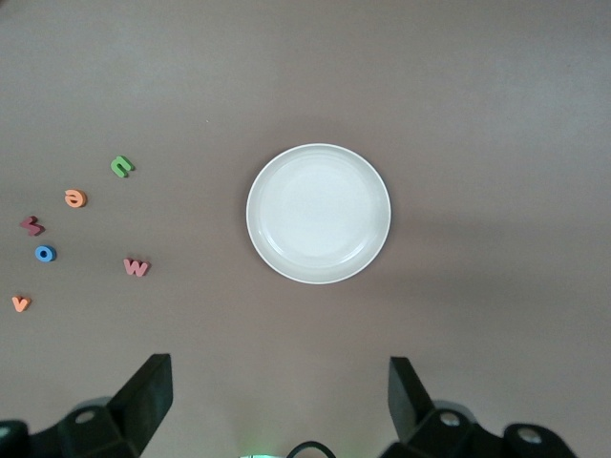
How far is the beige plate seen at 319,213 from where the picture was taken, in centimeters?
52.8 centimeters
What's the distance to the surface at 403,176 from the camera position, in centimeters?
51.5 centimeters
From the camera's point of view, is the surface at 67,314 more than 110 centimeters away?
No
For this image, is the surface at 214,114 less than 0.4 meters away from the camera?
No
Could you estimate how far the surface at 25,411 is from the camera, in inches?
24.9 inches
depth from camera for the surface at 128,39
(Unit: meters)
0.473 meters
